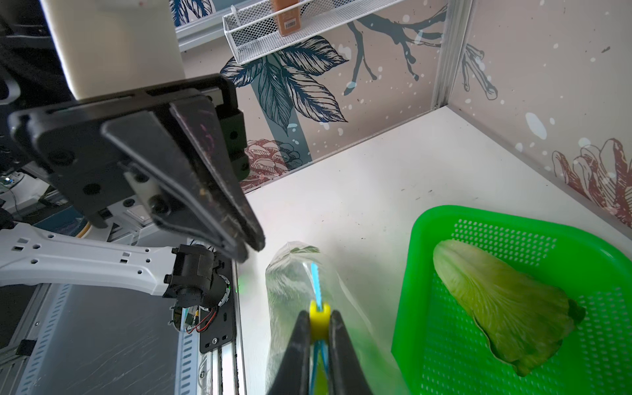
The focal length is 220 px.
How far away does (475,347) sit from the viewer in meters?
0.346

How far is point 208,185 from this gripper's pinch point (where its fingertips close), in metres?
0.079

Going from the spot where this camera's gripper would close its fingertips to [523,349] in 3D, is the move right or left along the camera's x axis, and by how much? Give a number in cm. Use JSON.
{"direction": "right", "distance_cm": 24.7}

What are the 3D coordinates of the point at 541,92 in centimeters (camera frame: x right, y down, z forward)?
(48.5, -20.6, 47.7)

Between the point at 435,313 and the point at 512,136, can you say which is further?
the point at 512,136

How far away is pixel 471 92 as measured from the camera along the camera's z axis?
0.629 meters

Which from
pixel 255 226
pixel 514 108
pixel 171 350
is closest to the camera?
pixel 255 226

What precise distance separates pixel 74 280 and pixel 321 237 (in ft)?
1.340

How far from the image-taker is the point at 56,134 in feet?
0.304

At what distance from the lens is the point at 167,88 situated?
0.425 ft

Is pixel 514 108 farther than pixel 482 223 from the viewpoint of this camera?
Yes

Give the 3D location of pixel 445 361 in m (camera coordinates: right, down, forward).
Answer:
(0.199, 0.242, 0.344)

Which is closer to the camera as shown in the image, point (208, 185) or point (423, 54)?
point (208, 185)

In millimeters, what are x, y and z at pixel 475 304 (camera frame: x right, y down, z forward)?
(222, 143, 311)

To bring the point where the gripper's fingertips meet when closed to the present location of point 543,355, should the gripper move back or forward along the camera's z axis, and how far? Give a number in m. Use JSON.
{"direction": "forward", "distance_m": 0.162}

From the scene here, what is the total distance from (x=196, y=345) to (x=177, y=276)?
0.172 metres

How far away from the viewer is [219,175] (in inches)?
4.25

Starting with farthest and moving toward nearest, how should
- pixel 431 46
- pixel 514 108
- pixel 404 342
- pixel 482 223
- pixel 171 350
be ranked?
pixel 431 46 → pixel 514 108 → pixel 171 350 → pixel 482 223 → pixel 404 342

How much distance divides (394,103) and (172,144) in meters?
0.711

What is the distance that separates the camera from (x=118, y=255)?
0.339m

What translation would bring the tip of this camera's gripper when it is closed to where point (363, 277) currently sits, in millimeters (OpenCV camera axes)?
(94, 105, 351)

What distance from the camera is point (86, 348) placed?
0.494 m

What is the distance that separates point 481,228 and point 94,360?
809mm

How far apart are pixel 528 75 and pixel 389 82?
0.305 meters

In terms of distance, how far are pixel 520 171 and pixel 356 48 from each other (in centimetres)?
46.9

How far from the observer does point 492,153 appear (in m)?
0.545

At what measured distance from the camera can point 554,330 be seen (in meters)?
0.250
